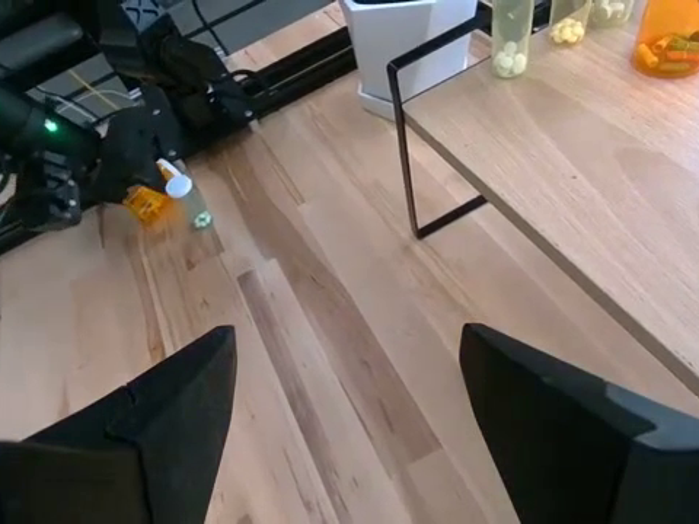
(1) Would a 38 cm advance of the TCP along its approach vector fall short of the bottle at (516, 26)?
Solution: no
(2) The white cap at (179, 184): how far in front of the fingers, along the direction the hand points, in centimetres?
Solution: 38 cm more.
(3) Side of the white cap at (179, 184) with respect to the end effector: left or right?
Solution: Going by the photo, left.
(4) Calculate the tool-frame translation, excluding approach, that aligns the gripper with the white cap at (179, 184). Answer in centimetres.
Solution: Shift 14 cm left and 4 cm down.
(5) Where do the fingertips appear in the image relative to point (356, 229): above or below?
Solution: In the image, the fingertips are below point (356, 229).
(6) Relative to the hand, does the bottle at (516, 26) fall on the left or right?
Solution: From what I can see, right.
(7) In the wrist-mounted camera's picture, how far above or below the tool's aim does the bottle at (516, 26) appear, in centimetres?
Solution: Estimate: 9 cm up.
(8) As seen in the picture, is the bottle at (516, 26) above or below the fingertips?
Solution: The bottle at (516, 26) appears above the fingertips in the picture.
